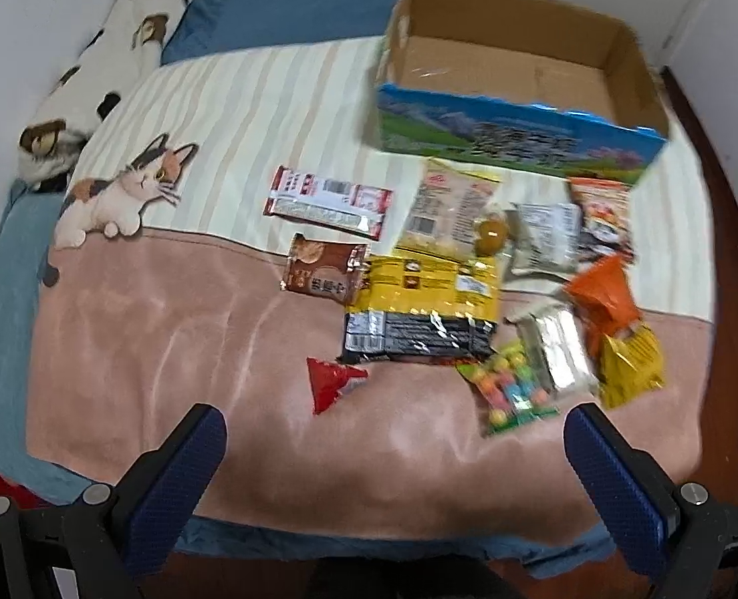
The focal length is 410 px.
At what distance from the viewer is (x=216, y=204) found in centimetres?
42.3

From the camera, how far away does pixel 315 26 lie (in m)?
1.066

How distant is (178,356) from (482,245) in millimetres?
327

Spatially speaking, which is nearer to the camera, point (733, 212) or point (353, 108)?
point (353, 108)

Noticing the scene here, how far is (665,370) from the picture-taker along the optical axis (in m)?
0.363

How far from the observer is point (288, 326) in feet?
1.257

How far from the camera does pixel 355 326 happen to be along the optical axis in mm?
374

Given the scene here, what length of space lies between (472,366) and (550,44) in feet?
1.567

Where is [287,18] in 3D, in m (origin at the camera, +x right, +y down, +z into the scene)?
(-0.280, -0.911, 1.092)

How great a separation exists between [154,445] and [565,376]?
406 mm

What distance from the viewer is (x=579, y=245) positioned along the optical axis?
1.260 ft

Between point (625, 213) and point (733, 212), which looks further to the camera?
point (733, 212)

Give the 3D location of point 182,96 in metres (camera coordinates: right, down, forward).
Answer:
(-0.256, -0.272, 0.467)

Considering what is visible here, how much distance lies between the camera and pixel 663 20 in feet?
5.129

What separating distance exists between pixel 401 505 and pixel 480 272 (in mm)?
235

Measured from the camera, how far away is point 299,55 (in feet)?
1.562

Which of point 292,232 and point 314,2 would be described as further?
point 314,2

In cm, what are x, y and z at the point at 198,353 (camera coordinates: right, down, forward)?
(-17.0, 5.4, 38.3)

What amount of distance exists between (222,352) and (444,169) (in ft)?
0.976

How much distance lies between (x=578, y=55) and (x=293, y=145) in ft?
1.437

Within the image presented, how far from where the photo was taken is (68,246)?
41.9 cm
